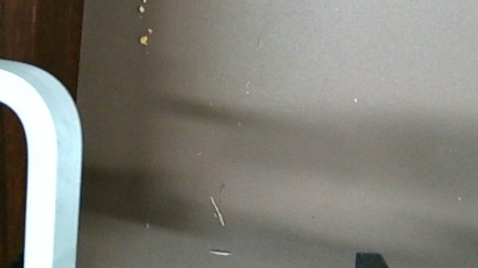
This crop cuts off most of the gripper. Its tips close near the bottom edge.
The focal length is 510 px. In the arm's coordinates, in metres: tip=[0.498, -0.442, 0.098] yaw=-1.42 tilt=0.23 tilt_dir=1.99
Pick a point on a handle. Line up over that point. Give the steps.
Handle: at (53, 185)
Spot straight below the gripper: (265, 158)
Offset right in the picture ~ -0.022 m
Offset up in the picture ~ 0.043 m (as if seen from straight overhead; perspective puts the point's pixel below the landing spot)
Picture right, in the arm's axes = (cos(yaw), sin(yaw)) = (cos(-1.42), sin(-1.42)) = (0.150, -0.989)
Picture up, in the arm's axes = (-sin(yaw), cos(yaw)) = (0.989, 0.150)
Move = offset right * picture right + offset up * picture up = -0.022 * (0.150, -0.989) + 0.043 * (0.989, 0.150) = (0.039, 0.028) m
New position = tip + move = (0.498, -0.442) + (0.039, 0.028) = (0.537, -0.414) m
Length of the move = sqrt(0.039**2 + 0.028**2) = 0.048 m
Lined up already (within 0.02 m)? 0.048 >= 0.02, so no
